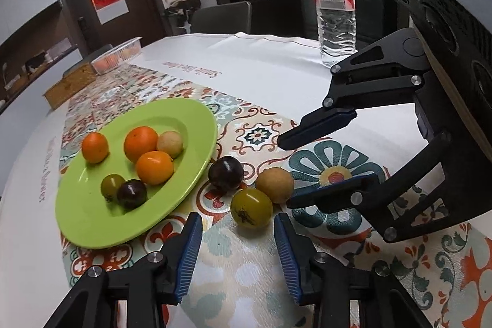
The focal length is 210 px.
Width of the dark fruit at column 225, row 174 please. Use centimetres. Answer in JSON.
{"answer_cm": 2.6}
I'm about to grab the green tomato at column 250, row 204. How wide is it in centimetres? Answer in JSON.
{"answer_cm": 2.8}
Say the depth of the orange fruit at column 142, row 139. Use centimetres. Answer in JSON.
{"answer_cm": 19.8}
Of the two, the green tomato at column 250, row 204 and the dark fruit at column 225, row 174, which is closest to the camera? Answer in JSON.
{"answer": "green tomato"}
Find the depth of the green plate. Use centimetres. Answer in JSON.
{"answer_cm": 16.2}
